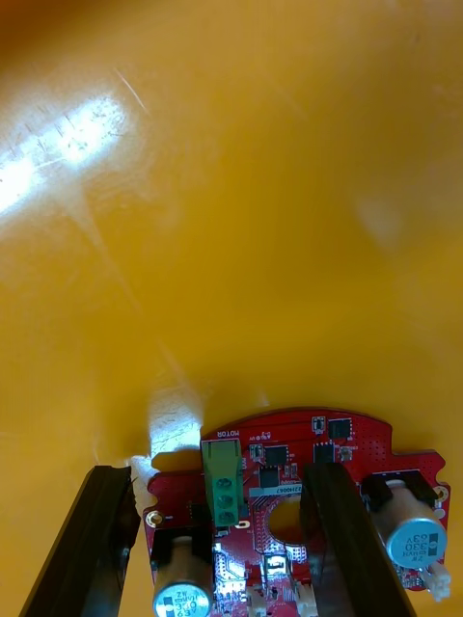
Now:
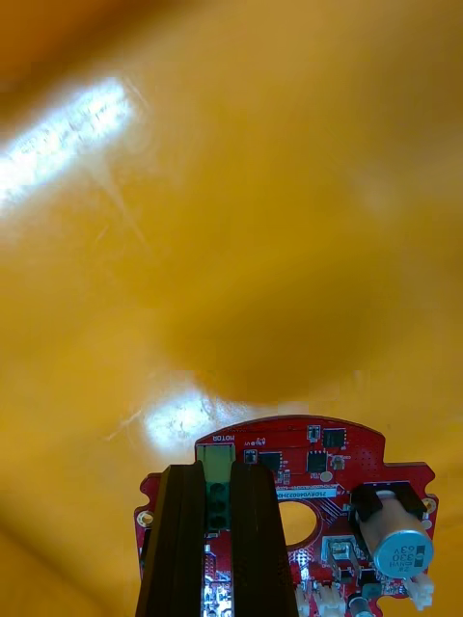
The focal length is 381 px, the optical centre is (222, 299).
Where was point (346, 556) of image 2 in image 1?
out of view
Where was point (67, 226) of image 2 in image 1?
[22, 269]
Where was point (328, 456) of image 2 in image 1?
moved
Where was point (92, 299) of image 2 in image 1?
[57, 366]
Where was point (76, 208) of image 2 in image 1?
[36, 245]
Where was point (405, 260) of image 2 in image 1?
out of view
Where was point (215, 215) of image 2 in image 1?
[231, 259]
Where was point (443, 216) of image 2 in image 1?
out of view
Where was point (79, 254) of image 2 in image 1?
[40, 307]
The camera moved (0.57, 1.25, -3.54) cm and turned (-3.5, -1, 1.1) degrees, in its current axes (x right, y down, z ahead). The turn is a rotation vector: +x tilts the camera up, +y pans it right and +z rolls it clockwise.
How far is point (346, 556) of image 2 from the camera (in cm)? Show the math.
Same point in image 1: out of view, so can't triangulate
Depth by eye: about 12.2 cm
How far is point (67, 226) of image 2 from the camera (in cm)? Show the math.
Same point in image 1: (22, 269)
Lens distortion: small
With the camera's turn undone = (22, 269) rotated by (3.5, 1, -1.1) degrees = (28, 250)
Shift in x = 28 - 67 = -39 px
Pixels from centre = 28 - 222 = -194 px
Depth = (focal length * move right - pixels from centre * move ahead) / shift = (381 * 0.57 - (-194) * (-3.54)) / (-39) = (217.17 - 686.76) / (-39) = -469.59 / (-39) = 12.0 cm
